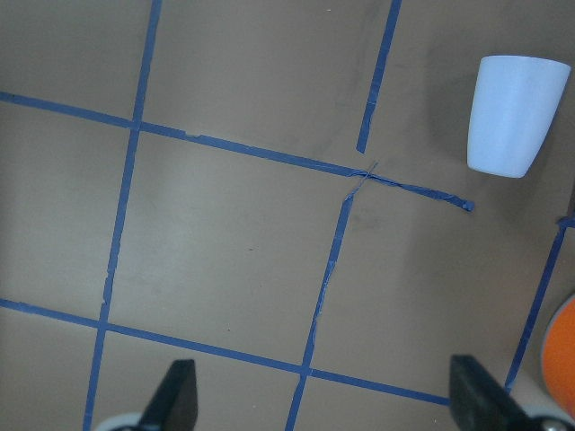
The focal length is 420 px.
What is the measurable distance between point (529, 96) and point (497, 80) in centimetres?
3.2

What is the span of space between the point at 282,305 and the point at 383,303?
0.117 meters

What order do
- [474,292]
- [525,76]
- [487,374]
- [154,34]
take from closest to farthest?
[487,374], [525,76], [154,34], [474,292]

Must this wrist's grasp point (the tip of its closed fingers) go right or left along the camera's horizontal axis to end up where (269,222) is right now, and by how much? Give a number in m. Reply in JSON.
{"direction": "left", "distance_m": 0.034}

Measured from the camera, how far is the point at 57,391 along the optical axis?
51.9cm

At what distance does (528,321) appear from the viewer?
48.4 cm

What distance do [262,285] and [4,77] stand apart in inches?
14.56

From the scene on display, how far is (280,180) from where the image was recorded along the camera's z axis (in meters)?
0.468

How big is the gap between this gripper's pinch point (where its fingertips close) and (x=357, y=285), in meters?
0.332

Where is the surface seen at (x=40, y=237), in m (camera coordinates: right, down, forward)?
(-0.291, 0.026, 0.488)

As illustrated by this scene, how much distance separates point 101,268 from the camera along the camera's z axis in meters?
0.492

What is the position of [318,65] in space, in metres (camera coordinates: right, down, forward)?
(0.031, -0.161, 0.448)

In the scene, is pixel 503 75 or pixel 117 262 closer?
pixel 503 75

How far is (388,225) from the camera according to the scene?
0.472m

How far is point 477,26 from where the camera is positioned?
0.438 m

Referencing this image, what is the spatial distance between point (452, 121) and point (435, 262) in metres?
0.158

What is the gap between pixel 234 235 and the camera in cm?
48.0

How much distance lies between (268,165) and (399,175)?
0.146m

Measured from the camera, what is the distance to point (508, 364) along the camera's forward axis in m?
0.493

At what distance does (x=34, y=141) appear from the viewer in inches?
18.54

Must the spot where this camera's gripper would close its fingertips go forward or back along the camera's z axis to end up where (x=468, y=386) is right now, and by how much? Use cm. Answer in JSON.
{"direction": "back", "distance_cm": 3.1}

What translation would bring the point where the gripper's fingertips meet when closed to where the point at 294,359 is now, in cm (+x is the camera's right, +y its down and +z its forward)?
(-0.6, 11.5, 34.1)

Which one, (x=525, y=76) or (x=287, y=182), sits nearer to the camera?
(x=525, y=76)

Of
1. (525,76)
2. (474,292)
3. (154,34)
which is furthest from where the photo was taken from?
(474,292)

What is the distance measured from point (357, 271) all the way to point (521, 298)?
0.192 meters

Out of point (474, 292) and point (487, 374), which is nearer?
point (487, 374)

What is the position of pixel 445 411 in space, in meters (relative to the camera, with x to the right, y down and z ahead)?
(0.189, 0.239, 0.506)
